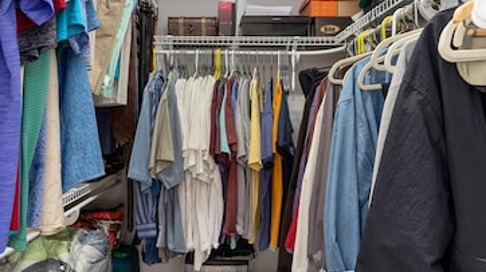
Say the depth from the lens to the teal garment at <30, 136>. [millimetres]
1210

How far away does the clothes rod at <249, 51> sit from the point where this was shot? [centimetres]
246.8

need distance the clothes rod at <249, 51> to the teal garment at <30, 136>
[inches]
57.8

